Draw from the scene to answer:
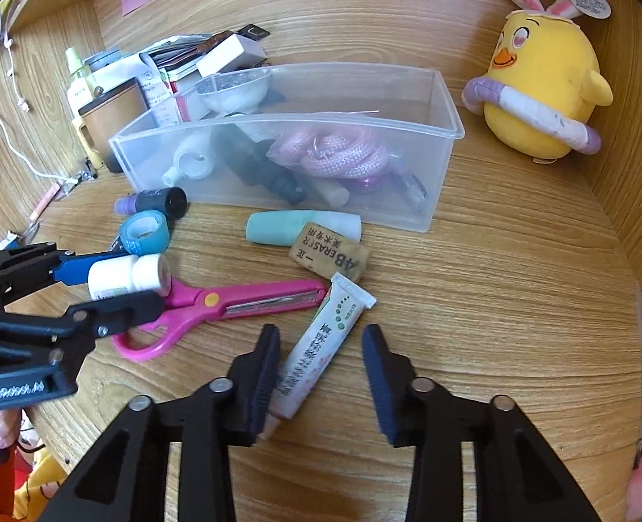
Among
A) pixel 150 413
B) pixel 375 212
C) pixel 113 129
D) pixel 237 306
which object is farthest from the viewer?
pixel 113 129

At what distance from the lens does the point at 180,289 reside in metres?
0.147

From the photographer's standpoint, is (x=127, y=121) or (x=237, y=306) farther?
(x=127, y=121)

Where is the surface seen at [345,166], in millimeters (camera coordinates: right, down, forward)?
(13, -51, 145)

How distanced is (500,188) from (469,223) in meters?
0.066

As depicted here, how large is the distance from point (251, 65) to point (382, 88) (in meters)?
0.206

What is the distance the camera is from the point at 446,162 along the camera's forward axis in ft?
0.405

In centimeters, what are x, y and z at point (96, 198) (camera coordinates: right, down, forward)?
(-28.6, -8.1, 26.0)

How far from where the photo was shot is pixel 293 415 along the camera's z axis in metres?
0.106

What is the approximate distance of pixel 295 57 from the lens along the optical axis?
314 mm

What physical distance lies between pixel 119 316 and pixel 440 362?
0.507ft

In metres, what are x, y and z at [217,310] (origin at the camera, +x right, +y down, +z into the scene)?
(-0.054, 0.026, 0.136)

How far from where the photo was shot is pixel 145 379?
11.9 centimetres

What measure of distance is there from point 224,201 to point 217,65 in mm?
229

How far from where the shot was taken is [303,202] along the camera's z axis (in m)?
0.178

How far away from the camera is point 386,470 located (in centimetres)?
8.7

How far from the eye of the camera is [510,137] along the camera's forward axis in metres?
0.206

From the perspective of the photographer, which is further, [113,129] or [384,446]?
[113,129]

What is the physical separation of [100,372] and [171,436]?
0.109 metres

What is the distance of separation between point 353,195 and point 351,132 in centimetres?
4.3

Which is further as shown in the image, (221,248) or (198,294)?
(221,248)

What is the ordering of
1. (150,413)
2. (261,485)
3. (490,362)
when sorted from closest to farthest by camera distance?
(150,413)
(261,485)
(490,362)

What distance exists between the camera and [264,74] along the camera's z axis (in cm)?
24.3
